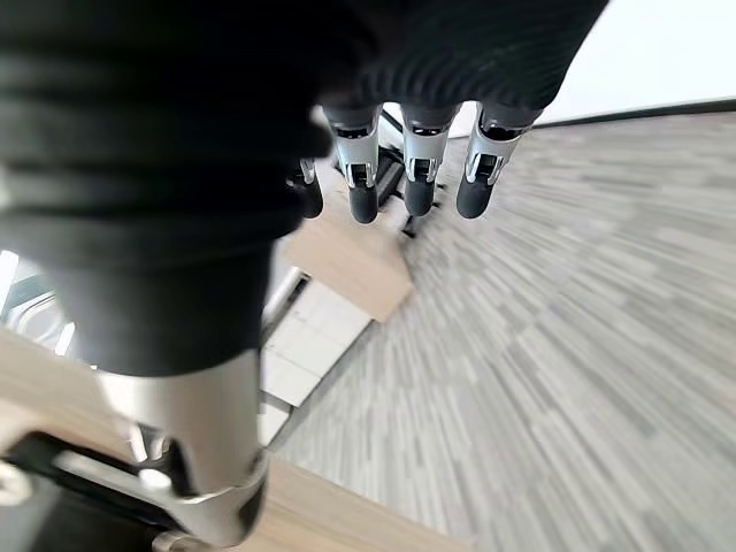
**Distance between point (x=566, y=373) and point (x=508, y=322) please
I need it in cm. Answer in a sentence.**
Between point (x=566, y=373) and point (x=508, y=322), the distance is 32.2 cm.

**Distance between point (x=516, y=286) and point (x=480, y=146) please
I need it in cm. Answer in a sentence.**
Between point (x=516, y=286) and point (x=480, y=146), the distance is 132.3 cm.

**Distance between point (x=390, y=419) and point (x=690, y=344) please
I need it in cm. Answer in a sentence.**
Between point (x=390, y=419) and point (x=690, y=344), the distance is 106.8 cm.

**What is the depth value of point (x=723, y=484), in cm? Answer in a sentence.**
From the viewpoint of this photo, point (x=723, y=484) is 57.5 cm away.

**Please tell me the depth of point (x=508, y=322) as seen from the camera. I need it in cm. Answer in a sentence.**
Relative to the camera, point (x=508, y=322) sits at a depth of 125.2 cm.

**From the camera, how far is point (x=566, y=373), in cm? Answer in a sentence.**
The depth of point (x=566, y=373) is 95.0 cm.

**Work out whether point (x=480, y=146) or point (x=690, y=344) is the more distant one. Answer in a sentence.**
Between point (x=480, y=146) and point (x=690, y=344), the object deeper in the scene is point (x=690, y=344).

